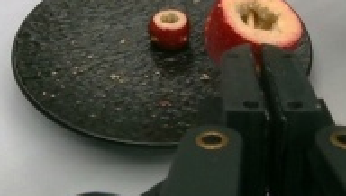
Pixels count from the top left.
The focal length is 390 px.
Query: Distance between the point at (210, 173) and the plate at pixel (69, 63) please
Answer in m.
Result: 0.22
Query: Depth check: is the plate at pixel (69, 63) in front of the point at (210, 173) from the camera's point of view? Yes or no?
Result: no
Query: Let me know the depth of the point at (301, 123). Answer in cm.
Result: 7
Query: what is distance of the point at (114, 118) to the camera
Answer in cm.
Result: 23
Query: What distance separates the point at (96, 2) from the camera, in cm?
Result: 32
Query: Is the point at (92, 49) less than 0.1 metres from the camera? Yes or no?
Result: no
